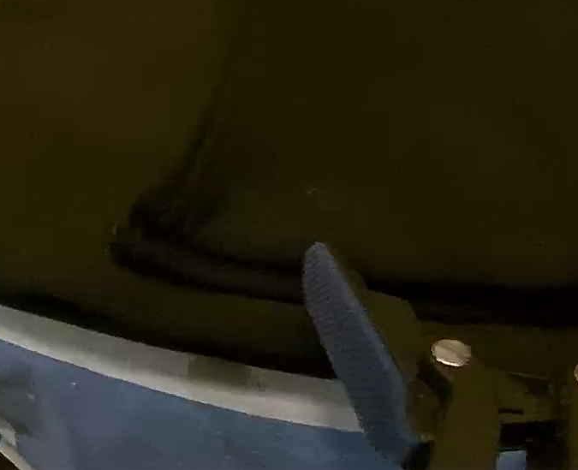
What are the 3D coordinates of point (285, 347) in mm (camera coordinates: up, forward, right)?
(-31, 143, 0)

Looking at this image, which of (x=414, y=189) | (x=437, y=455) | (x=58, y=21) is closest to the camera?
(x=437, y=455)

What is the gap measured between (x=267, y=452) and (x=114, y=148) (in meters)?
0.118

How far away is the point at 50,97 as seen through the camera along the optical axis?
20.2 cm

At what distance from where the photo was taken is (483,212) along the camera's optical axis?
0.131 metres

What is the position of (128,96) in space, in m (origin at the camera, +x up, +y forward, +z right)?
(0.053, 0.190, -0.061)

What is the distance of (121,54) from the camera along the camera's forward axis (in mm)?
200

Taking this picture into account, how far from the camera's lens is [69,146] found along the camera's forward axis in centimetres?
18.8

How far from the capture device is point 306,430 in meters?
0.145

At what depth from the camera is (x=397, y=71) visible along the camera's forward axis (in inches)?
6.11

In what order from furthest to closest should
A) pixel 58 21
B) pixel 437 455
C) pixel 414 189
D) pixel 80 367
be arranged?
pixel 58 21 → pixel 80 367 → pixel 414 189 → pixel 437 455

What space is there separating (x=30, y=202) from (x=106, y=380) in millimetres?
75

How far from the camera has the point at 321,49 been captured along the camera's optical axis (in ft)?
0.547

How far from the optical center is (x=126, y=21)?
8.24 inches

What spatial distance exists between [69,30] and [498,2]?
192 millimetres

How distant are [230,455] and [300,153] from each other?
9.4cm

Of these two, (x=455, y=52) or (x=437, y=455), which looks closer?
(x=437, y=455)

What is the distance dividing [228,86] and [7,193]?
3.95 inches

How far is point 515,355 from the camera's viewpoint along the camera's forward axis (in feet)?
0.402

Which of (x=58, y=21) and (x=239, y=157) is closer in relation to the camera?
(x=239, y=157)

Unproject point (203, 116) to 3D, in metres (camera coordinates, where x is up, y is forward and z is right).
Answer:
(0.040, 0.171, -0.028)

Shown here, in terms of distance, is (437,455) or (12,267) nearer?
(437,455)

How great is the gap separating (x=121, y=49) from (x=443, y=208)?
0.487 feet
